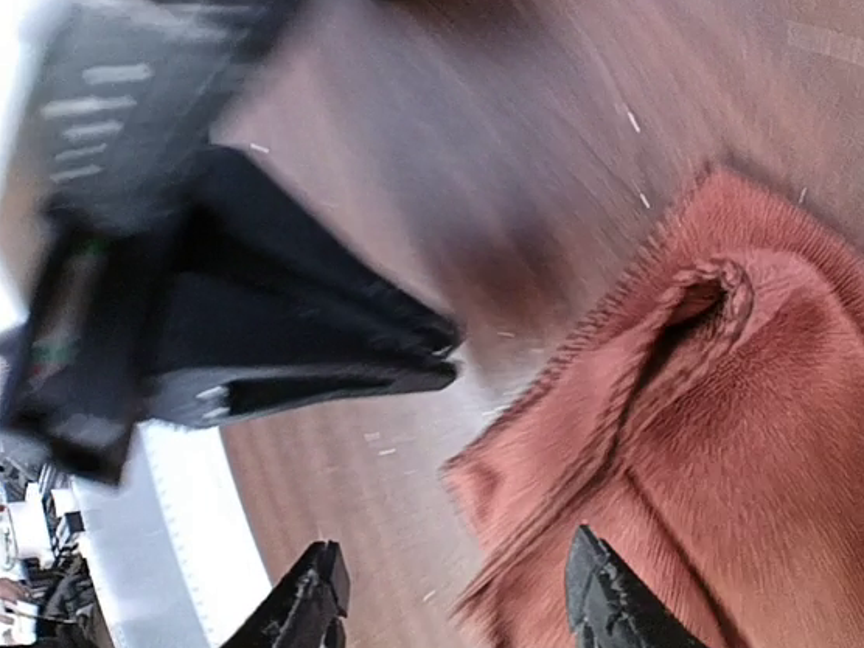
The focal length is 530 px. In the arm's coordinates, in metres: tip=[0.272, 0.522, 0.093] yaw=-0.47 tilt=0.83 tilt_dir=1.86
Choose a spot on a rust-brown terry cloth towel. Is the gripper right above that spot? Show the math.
Rust-brown terry cloth towel: at (732, 420)
Going straight down, the gripper lands at: (592, 495)
Gap right in the picture ≈ 0.041 m
Gap up in the picture ≈ 0.022 m
Picture right, in the arm's axes = (cos(yaw), sin(yaw)) = (cos(-0.47), sin(-0.47)) = (0.892, -0.453)
Picture up, in the arm's axes = (-sin(yaw), cos(yaw)) = (0.453, 0.892)
Move = gap right × picture right + gap up × picture up = 0.041 × (0.892, -0.453) + 0.022 × (0.453, 0.892) = (0.047, 0.001) m
New position = tip + move = (0.272, 0.522) + (0.047, 0.001) = (0.319, 0.523) m
Length of the move = √(0.047² + 0.001²) = 0.047 m
Lined up (within 0.02 m)? 0.047 ≥ 0.02, so no
